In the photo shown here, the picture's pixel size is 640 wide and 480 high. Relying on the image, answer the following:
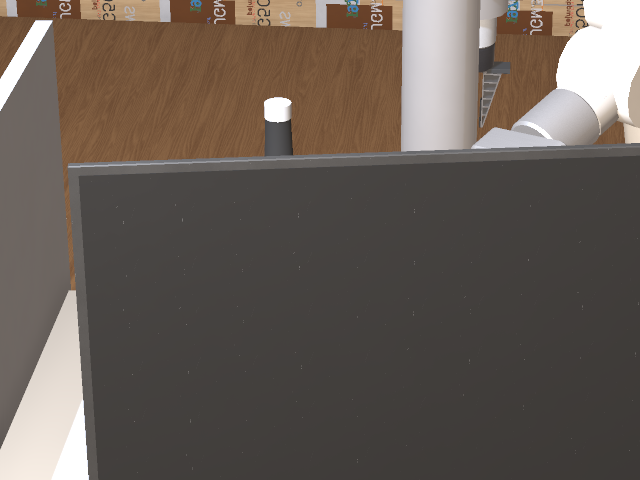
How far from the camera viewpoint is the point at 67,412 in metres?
2.43

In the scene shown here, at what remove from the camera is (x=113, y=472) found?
6.690ft

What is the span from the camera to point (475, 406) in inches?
80.01

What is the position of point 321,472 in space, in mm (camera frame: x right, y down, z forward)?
(1, 216, 2053)

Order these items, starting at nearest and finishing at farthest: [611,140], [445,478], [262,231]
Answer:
1. [262,231]
2. [445,478]
3. [611,140]

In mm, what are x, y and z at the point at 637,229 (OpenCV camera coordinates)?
(282, -9, 1962)

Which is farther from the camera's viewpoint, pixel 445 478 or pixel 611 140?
pixel 611 140

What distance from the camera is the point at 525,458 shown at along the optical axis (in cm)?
206.1

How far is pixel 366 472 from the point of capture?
6.747 feet

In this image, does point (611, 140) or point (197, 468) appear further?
point (611, 140)

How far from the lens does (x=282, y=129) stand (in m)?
2.43

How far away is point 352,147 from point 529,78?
543 mm

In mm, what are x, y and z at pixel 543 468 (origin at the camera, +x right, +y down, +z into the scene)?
(209, 214, 2067)

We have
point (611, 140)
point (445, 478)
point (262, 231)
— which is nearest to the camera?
point (262, 231)

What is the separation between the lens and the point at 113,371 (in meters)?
1.99

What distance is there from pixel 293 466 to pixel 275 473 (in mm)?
18

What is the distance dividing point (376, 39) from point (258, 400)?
3183 mm

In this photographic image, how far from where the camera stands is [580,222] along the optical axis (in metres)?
1.96

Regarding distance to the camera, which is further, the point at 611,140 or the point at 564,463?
the point at 611,140

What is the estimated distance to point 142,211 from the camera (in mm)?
1923

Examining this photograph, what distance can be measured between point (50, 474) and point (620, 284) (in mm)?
677

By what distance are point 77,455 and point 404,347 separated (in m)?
0.50

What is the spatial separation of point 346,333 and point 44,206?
0.66 metres
